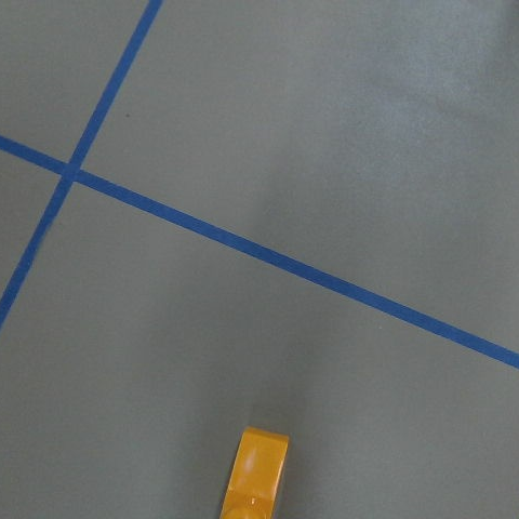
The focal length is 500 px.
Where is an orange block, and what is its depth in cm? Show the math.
Position in the image: (257, 467)
Edges: (232, 471), (278, 483)
Apparent span = sqrt((278 - 232)^2 + (483 - 471)^2) = 48 px
True span ≈ 3.1 cm
Distance = focal length * true span / apparent span = 500 * 3.1 / 48 = 32.3 cm
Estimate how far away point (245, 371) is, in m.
0.358
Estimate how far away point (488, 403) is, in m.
0.354
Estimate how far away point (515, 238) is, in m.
0.367
